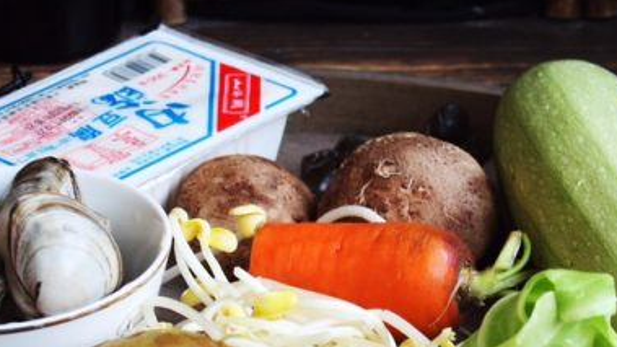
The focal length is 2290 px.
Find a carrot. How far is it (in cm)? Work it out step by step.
Position in the image: (386, 267)
Edge pixels: (253, 251), (520, 281)
Apparent size = sqrt((520 - 253)**2 + (281 - 251)**2) = 269 px
Physical size ~ 10.1 cm
Depth = focal length * physical size / apparent size = 2290 * 10.1 / 269 = 86.0 cm
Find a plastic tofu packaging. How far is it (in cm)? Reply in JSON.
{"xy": [134, 111], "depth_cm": 95.5}
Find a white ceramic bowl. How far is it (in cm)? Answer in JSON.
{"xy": [20, 344], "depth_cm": 77.7}
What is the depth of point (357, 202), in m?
0.903
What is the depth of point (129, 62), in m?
1.003
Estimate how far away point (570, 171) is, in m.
0.882
